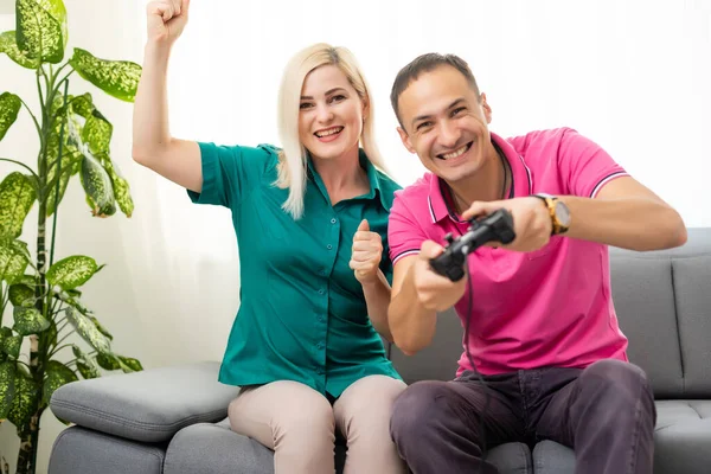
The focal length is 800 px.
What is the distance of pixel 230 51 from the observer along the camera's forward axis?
2.75 meters

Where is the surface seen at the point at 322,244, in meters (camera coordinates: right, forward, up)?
(-0.07, 1.83, -0.02)

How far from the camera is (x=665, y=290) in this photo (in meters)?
2.17

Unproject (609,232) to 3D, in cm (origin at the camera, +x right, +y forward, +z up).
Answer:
(41, 131, 1)

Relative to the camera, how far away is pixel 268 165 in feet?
6.27

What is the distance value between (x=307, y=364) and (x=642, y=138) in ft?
4.27

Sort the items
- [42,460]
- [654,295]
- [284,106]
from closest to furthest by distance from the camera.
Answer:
[284,106] → [654,295] → [42,460]

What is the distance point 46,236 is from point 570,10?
196 cm

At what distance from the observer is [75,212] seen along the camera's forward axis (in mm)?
2936

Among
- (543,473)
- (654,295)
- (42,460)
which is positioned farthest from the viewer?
(42,460)

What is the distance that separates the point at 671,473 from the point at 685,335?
654 mm

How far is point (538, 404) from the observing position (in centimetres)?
158

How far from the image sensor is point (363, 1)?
262cm

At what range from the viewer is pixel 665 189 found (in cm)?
242

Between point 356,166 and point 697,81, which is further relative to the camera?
point 697,81

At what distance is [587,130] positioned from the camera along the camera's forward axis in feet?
8.06

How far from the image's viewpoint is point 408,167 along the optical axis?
2.59 m

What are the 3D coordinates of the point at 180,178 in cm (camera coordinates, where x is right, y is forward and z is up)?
(-40, 182, 13)

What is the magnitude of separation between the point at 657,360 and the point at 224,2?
1.80 metres

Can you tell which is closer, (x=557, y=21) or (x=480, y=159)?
(x=480, y=159)

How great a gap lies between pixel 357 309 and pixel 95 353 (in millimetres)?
1372

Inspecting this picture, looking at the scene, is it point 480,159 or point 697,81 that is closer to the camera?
point 480,159

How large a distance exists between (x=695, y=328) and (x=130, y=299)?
1.88 meters
